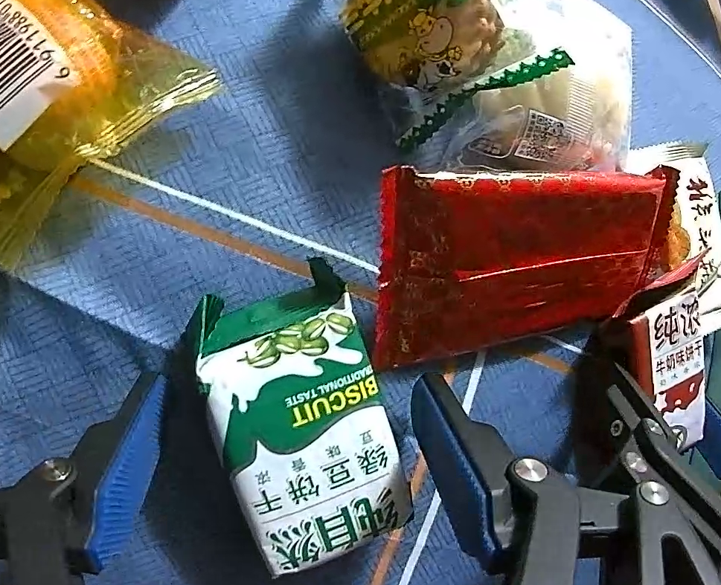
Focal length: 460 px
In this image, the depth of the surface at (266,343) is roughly 4.0 in.
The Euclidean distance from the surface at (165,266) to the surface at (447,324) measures 3.1 in.
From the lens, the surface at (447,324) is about 5.0 in away.
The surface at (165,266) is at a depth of 4.6 in.
